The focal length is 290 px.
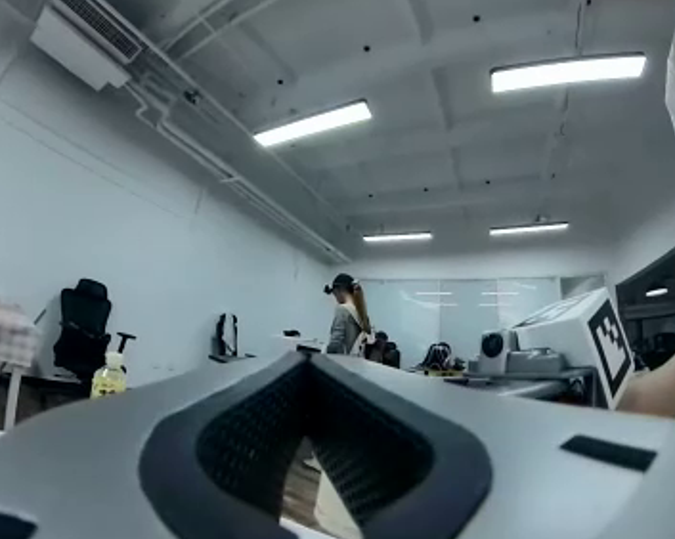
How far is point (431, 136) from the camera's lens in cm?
357.9

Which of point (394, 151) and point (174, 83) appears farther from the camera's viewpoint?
point (394, 151)

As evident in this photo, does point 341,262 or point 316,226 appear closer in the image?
point 316,226

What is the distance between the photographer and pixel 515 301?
504.6 centimetres

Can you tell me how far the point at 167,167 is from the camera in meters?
2.974

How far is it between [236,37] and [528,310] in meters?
6.094

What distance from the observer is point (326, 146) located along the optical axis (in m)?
4.045

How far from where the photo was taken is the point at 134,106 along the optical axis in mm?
2460

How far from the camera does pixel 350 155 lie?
4186 millimetres

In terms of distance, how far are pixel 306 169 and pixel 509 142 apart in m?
3.212

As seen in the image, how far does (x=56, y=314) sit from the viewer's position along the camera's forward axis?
2.004 m

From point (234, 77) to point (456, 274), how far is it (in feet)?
16.765

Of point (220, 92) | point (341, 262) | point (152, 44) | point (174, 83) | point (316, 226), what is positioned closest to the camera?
point (152, 44)

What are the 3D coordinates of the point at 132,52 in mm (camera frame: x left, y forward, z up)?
(1711, 1629, 1782)

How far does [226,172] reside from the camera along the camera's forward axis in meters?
3.288

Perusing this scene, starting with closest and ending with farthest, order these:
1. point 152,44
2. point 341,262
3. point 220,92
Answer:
point 152,44
point 220,92
point 341,262

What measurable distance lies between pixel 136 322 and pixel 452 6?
4430 millimetres

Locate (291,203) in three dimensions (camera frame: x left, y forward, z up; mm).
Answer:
(793, 4859, 1141)

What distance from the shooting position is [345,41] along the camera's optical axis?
7.356ft

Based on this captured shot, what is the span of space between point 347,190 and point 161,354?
4.159 m

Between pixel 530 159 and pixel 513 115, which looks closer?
pixel 513 115

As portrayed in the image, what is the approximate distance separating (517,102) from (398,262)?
3875 millimetres

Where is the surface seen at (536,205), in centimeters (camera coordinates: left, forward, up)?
(-387.7, 499.2, 110.4)
